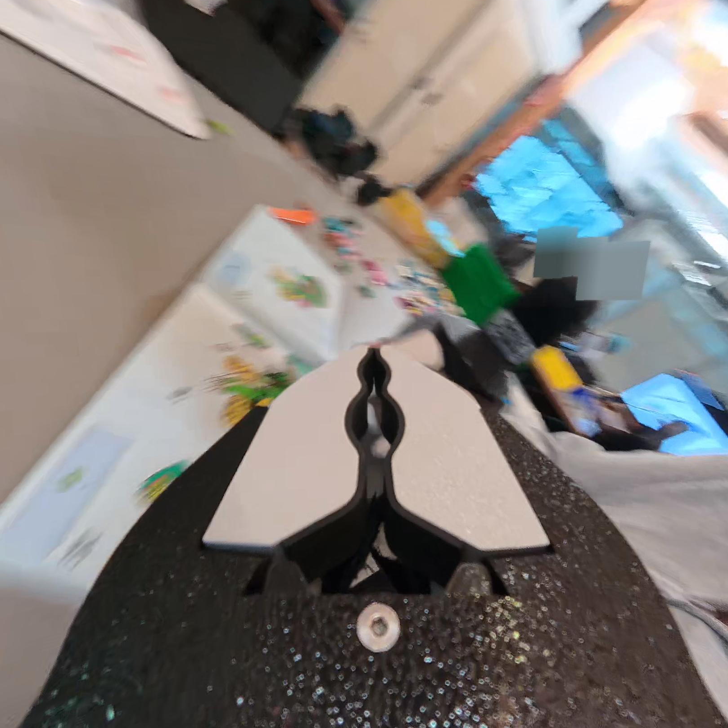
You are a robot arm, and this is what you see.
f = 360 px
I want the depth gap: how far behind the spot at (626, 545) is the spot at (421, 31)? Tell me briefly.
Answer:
3.72 m more distance.
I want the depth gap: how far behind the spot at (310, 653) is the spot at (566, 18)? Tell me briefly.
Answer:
4.06 m more distance.
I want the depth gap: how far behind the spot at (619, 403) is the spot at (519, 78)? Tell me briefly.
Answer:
1.28 m more distance.
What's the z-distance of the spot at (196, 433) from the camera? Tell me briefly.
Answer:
Roughly 0.20 m.
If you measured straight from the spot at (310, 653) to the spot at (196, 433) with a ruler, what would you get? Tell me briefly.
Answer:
roughly 0.18 m
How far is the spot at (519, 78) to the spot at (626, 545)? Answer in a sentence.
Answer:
It comes to 6.06 m.
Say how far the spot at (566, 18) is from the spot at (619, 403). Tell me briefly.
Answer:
roughly 4.27 m
